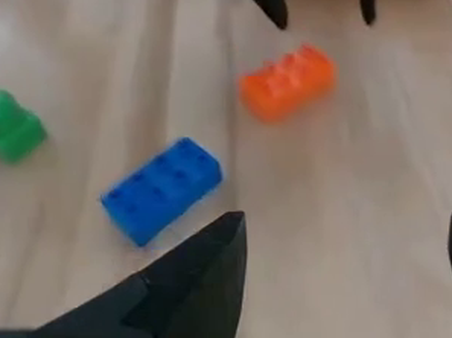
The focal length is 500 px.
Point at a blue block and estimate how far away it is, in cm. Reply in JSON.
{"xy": [160, 191], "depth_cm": 27.6}
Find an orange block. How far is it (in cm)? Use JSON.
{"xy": [291, 81], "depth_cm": 34.1}
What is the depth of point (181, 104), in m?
0.350
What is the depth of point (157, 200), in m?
0.272
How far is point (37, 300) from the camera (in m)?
0.258
